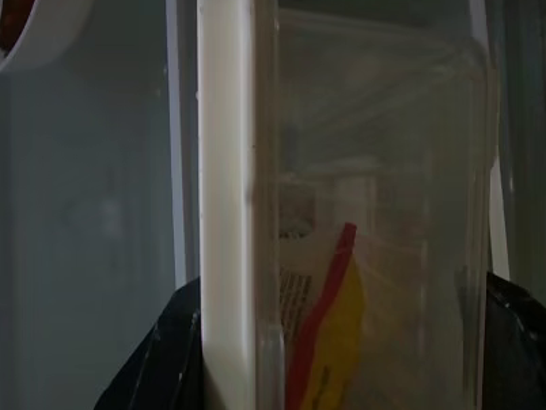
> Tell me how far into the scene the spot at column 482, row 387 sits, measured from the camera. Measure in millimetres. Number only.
91
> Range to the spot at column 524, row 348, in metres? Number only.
0.075
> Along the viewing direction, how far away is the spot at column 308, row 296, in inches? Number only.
3.9
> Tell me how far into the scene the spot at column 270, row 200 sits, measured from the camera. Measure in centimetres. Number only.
7.5
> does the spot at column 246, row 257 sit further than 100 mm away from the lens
no
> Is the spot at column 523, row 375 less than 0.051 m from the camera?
no
